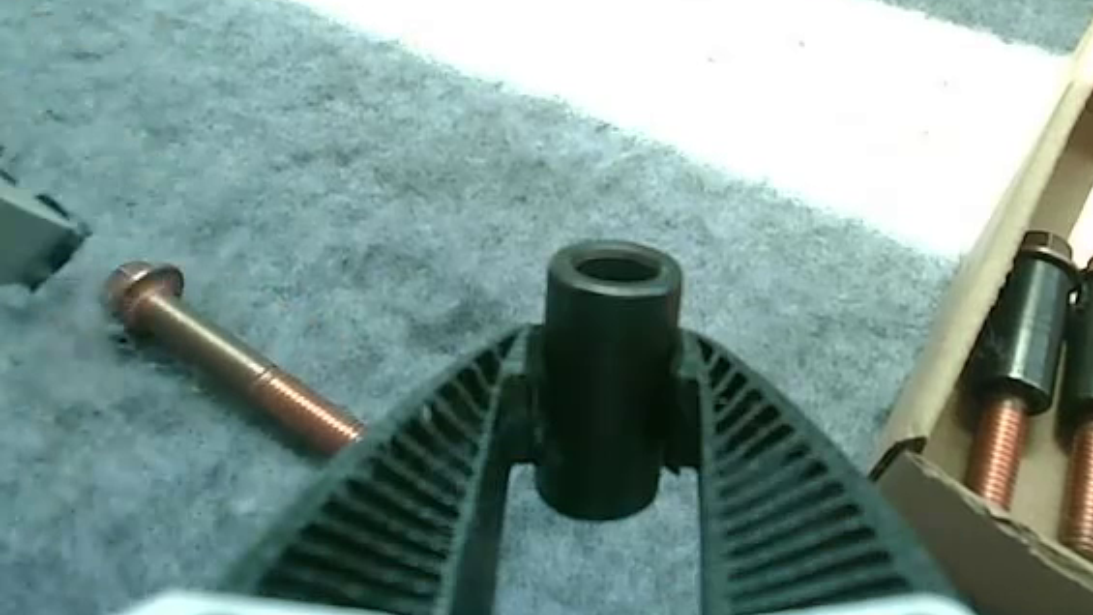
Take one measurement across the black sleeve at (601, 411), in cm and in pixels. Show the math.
Physical span ~ 4.1 cm
Endpoints: (589, 521), (621, 240)
Apparent span = sqrt((621 - 589)**2 + (521 - 240)**2) = 283 px
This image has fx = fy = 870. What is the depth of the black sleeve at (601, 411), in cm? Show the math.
Depth = focal length * physical span / apparent span = 870 * 4.1 / 283 = 12.6 cm
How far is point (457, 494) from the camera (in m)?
0.096
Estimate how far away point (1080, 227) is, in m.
0.238
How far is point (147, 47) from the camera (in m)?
0.265
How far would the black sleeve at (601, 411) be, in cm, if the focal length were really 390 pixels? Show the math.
Depth = focal length * physical span / apparent span = 390 * 4.1 / 283 = 5.7 cm
